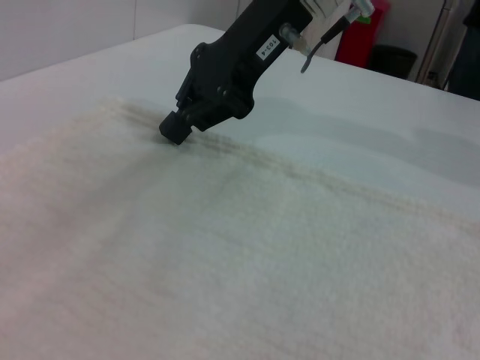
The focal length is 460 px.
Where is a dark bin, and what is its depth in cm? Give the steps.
Location: (394, 59)
Opposite edges: (371, 54), (412, 66)
Size in the image = √((412 − 371)² + (66 − 54)²) = 43 px
Real size ≈ 27.3 cm
Distance from the camera = focal length × real size / size in the image = 460 × 27.3 / 43 = 292.0 cm
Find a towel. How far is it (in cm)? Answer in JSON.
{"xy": [224, 254], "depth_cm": 27.5}
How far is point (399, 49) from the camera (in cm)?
304.7
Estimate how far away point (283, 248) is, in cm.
29.0
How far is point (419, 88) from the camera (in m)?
0.683
